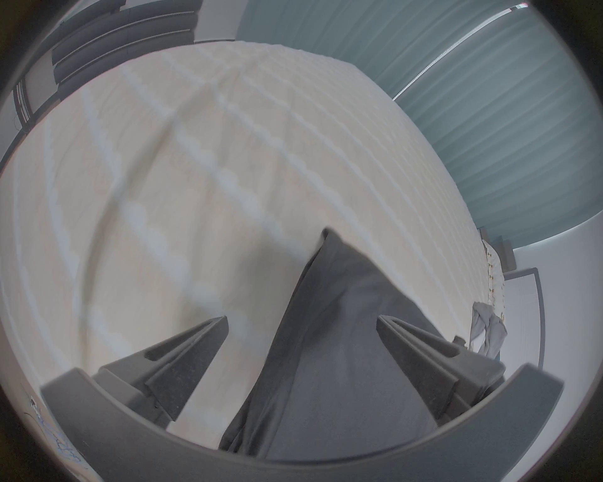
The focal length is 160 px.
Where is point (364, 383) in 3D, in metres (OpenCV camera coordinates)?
(0.065, 0.145, 0.124)

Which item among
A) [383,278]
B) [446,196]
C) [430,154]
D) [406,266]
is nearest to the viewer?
[383,278]

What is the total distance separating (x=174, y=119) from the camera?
0.12 metres

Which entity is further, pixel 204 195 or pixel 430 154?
pixel 430 154

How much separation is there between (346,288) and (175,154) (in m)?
0.20

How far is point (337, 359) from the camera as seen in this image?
0.12 m

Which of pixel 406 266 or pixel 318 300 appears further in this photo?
pixel 406 266

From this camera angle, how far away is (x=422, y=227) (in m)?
0.27

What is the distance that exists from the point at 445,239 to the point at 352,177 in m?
0.34

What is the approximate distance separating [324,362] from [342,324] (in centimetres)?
3.7

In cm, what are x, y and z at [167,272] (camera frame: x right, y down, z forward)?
(-9.3, 2.2, 9.3)

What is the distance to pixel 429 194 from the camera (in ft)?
1.17

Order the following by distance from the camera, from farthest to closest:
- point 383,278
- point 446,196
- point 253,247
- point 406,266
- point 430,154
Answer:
point 430,154 > point 446,196 > point 406,266 > point 383,278 > point 253,247

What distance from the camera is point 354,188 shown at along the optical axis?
0.20 m

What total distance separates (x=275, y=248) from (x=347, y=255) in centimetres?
7.4

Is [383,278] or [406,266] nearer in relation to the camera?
[383,278]

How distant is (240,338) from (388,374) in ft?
0.57

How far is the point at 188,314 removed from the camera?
9.3 centimetres

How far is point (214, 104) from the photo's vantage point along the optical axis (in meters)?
0.14

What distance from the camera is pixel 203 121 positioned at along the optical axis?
0.13 meters

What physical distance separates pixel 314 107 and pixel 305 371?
35.4 cm

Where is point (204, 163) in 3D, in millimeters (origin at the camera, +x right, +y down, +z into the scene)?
(-86, -69, 125)

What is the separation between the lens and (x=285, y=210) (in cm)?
14.8
